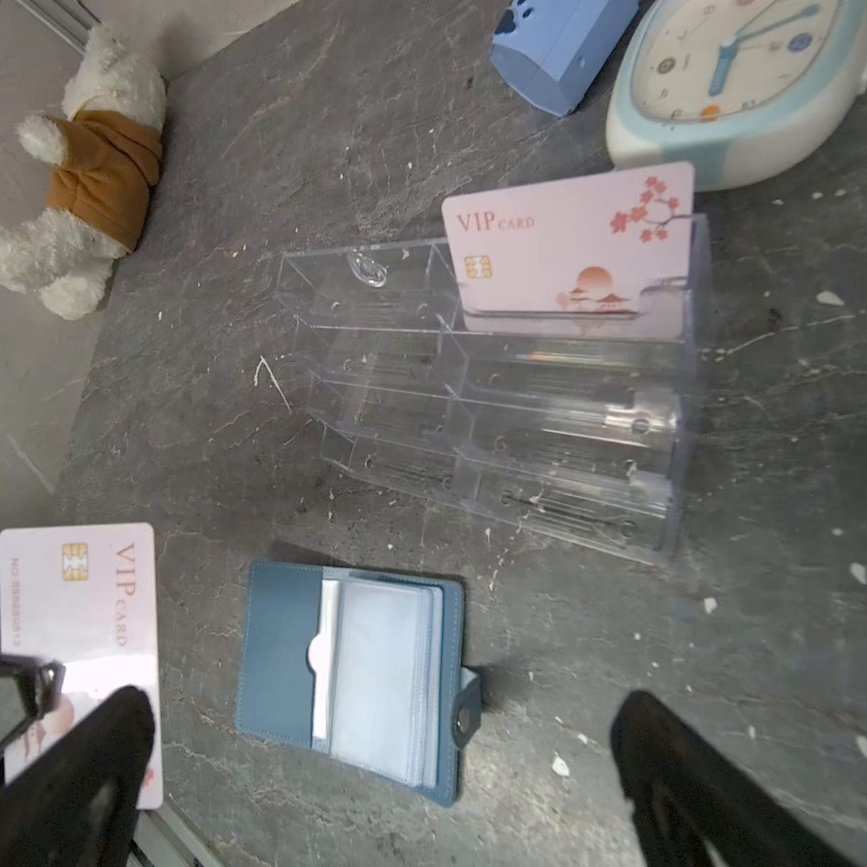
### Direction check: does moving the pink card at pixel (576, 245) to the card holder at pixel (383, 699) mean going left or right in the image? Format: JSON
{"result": "left"}

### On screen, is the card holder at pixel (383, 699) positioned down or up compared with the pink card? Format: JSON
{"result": "down"}

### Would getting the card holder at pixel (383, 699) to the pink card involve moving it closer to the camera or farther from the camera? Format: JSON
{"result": "closer"}

